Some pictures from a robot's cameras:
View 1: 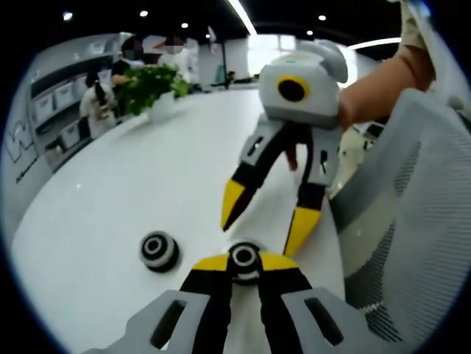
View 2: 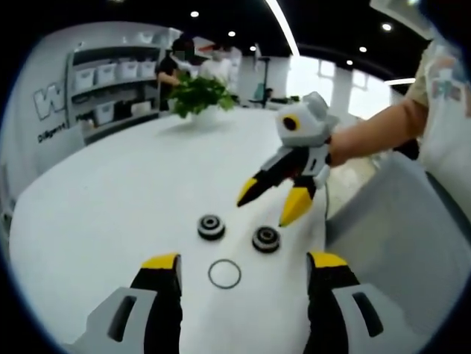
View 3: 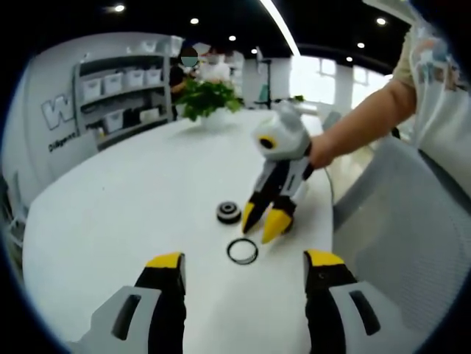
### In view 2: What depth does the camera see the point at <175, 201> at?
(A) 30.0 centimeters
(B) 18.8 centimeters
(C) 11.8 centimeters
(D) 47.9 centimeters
A

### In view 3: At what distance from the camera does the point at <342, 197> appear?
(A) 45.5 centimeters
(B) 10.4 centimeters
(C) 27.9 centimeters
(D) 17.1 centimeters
C

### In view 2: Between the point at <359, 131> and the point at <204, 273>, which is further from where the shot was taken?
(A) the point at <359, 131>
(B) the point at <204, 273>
A

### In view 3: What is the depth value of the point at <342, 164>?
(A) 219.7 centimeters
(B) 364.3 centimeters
A

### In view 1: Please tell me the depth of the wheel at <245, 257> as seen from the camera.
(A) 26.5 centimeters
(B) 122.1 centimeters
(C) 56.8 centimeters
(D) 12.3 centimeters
D

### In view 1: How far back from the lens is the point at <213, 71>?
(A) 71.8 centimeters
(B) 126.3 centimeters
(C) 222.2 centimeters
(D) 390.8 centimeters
D

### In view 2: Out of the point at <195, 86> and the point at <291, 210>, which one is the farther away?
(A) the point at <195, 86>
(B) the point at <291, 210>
A

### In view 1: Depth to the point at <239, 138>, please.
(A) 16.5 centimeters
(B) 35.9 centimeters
B

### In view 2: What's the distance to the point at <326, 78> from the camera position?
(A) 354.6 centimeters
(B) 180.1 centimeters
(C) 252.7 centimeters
A

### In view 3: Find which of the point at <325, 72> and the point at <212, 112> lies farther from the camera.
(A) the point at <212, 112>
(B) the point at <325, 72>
B

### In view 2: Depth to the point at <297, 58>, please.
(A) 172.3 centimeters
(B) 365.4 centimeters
B

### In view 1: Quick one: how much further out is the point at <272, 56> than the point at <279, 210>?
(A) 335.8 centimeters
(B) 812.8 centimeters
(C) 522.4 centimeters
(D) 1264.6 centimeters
A

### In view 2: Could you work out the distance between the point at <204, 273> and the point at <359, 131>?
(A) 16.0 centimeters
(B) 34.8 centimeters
B

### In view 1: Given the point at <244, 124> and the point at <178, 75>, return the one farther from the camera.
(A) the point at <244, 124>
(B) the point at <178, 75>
B

